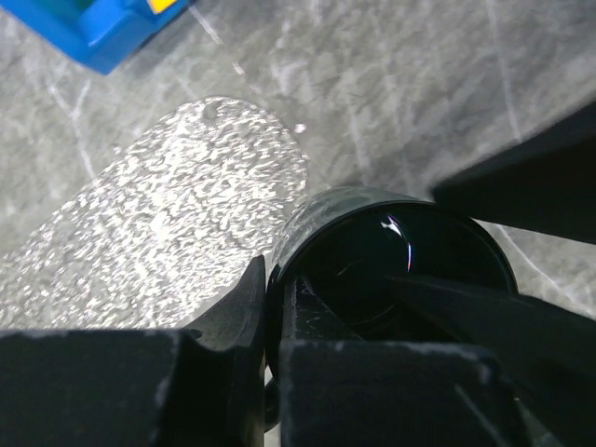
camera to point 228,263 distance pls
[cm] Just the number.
26
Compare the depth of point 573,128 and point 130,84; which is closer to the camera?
point 573,128
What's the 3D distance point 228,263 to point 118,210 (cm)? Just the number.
9
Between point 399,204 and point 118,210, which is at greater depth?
point 118,210
